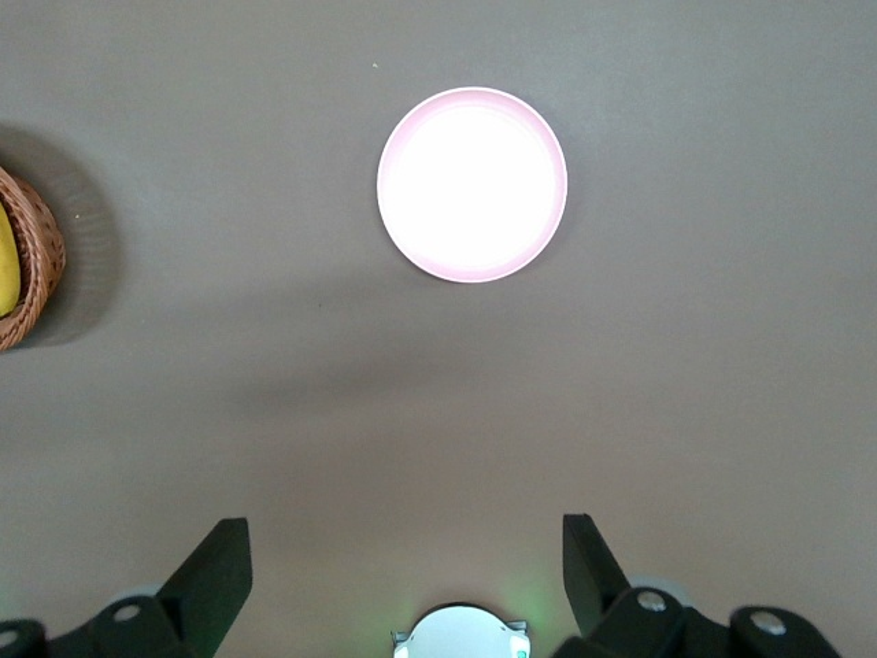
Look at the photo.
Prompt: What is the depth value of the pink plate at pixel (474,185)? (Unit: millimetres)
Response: roughly 565 millimetres

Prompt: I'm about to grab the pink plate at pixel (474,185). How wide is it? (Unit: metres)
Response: roughly 0.198 metres

